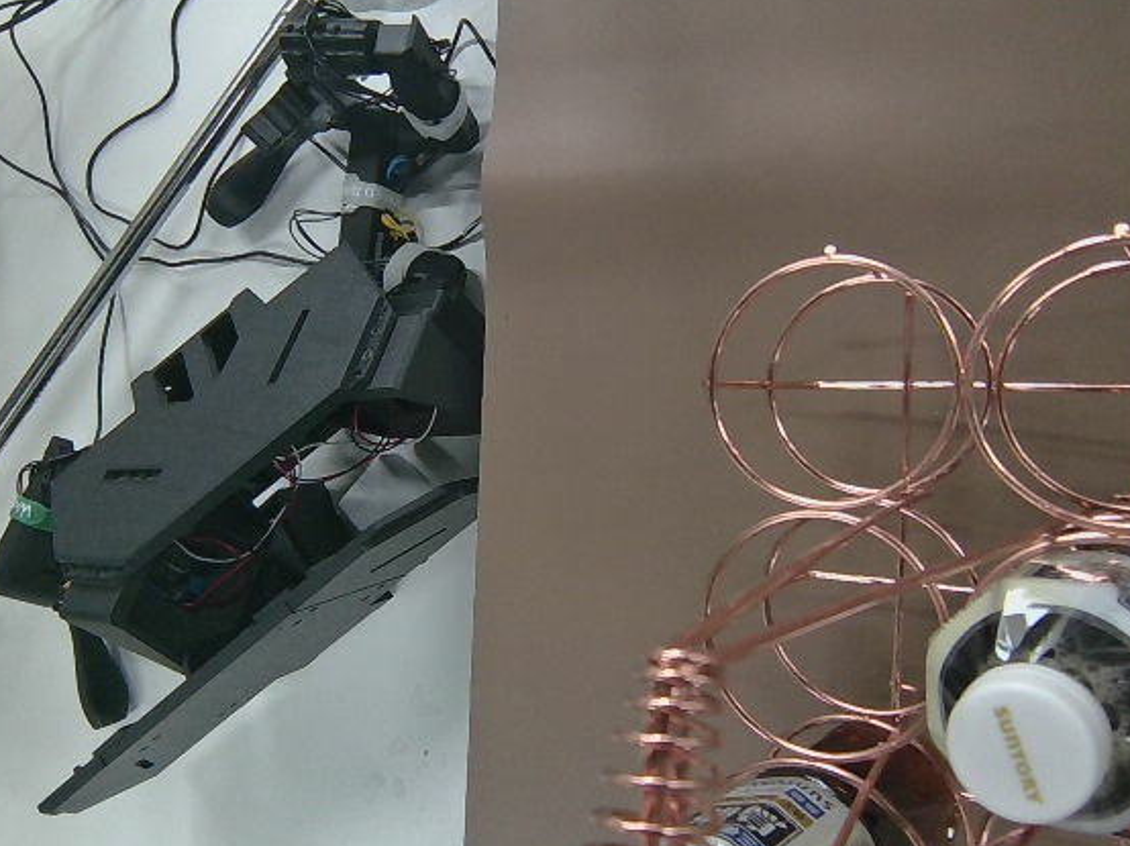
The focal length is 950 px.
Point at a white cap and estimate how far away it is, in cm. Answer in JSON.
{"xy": [1037, 722], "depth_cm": 22.7}
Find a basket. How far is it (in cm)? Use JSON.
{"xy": [663, 765], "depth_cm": 27.9}
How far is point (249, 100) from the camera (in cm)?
69.3
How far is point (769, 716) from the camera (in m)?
0.475
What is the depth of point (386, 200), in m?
0.643
